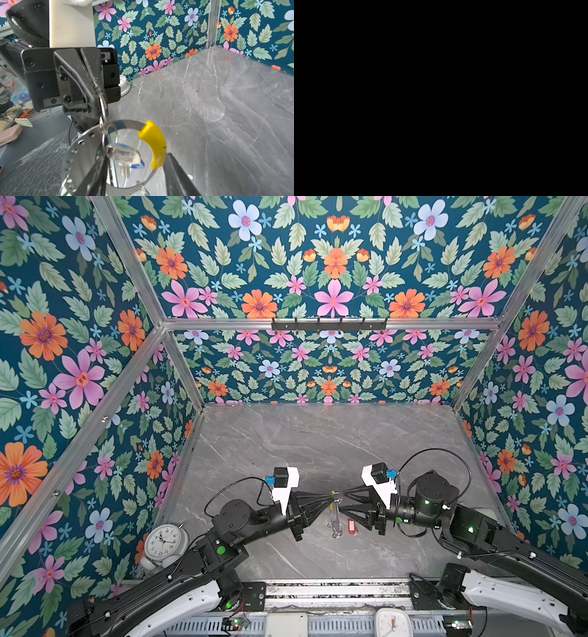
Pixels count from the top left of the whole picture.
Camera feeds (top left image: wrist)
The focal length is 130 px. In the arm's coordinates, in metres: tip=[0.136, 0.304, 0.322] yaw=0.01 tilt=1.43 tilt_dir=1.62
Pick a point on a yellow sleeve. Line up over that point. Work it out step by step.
Yellow sleeve: pixel (153, 143)
Where the gripper would land: (133, 159)
Gap right in the image ~ 0.015 m
Gap up in the image ~ 0.015 m
Image right, in the arm's axes = (cos(yaw), sin(yaw)) = (cos(0.01), sin(0.01)) = (1.000, 0.010)
Image up, in the arm's axes = (-sin(yaw), cos(yaw)) = (-0.010, 1.000)
Move = gap right * image right + gap up * image up = 0.015 * (1.000, 0.010) + 0.015 * (-0.010, 1.000) = (0.015, 0.015) m
Goal = tip + move = (0.136, 0.304) + (0.015, 0.015) = (0.151, 0.319) m
Distance to move = sqrt(0.015**2 + 0.015**2) = 0.021 m
Already lined up (within 0.02 m)? 0.021 >= 0.02, so no
